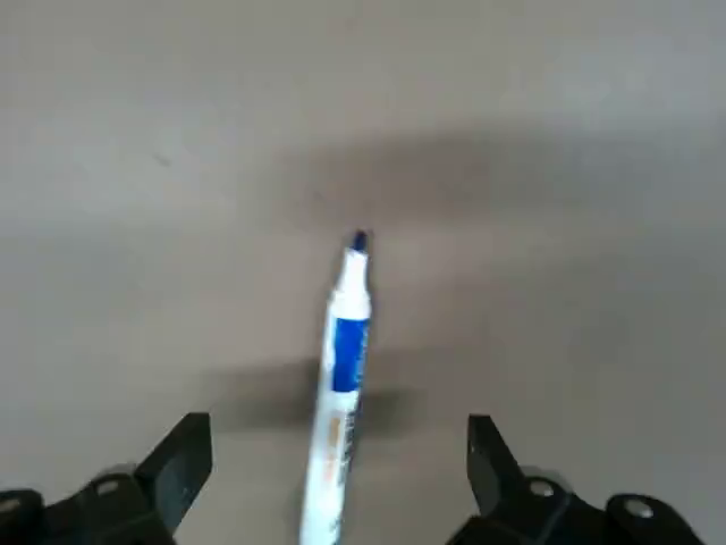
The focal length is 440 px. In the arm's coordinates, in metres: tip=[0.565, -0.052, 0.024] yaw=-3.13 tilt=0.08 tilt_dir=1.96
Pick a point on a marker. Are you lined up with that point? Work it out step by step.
Marker: at (340, 376)
Going straight down, the gripper lands at: (342, 404)
Gap right in the picture: about -0.001 m
Gap up in the picture: about 0.013 m
Picture right, in the arm's axes = (cos(yaw), sin(yaw)) = (cos(-3.13), sin(-3.13)) = (-1.000, -0.012)
Picture up, in the arm's axes = (-sin(yaw), cos(yaw)) = (0.012, -1.000)
Move = gap right * picture right + gap up * picture up = -0.001 * (-1.000, -0.012) + 0.013 * (0.012, -1.000) = (0.001, -0.013) m
New position = tip + move = (0.565, -0.052) + (0.001, -0.013) = (0.566, -0.065) m
Distance to move = sqrt(0.001^2 + (-0.013)^2) = 0.013 m
Lined up (within 0.02 m)? 0.013 < 0.02, so yes
